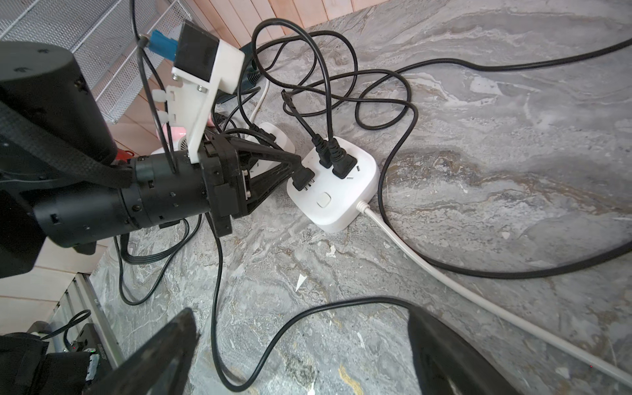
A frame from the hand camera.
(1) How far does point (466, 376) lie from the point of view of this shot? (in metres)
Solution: 0.066 m
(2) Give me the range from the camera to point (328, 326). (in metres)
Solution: 0.225 m
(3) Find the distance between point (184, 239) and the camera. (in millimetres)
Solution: 409 mm
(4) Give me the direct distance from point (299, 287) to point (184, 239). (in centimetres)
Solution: 26.3 cm
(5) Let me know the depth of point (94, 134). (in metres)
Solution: 0.136 m
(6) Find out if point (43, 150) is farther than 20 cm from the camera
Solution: nope
